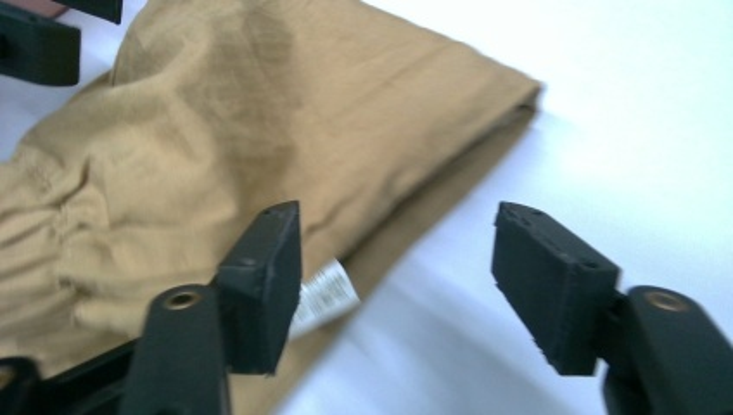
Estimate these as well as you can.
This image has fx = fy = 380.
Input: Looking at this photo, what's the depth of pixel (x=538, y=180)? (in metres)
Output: 0.142 m
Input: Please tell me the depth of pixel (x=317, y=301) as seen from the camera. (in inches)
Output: 5.0 in
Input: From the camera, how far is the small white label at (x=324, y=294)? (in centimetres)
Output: 12.7 cm
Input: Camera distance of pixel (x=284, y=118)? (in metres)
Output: 0.157 m
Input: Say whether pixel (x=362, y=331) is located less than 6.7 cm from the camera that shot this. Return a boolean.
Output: False
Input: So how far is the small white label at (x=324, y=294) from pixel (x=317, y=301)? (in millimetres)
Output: 3 mm
